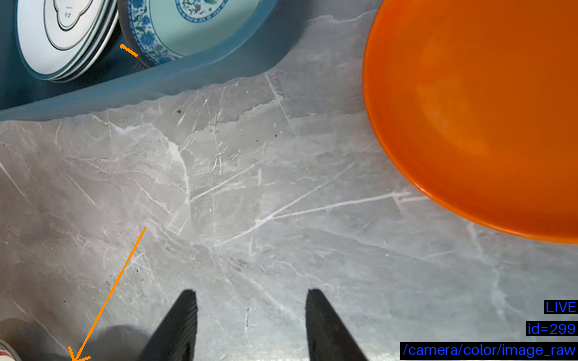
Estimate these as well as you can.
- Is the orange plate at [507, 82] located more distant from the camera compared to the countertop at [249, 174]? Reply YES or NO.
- NO
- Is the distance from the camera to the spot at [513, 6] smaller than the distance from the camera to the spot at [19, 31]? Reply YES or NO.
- YES
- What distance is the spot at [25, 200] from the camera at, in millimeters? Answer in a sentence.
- In camera coordinates, the spot at [25, 200] has a depth of 293 millimeters.
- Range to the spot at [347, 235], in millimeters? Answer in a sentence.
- Relative to the camera, the spot at [347, 235] sits at a depth of 179 millimeters.
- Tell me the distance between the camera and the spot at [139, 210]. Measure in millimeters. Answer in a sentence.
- In this image, the depth of the spot at [139, 210] is roughly 233 millimeters.
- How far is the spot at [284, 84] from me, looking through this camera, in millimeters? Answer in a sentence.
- The spot at [284, 84] is at a depth of 187 millimeters.
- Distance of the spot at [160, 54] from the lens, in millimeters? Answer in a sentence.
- The depth of the spot at [160, 54] is 195 millimeters.
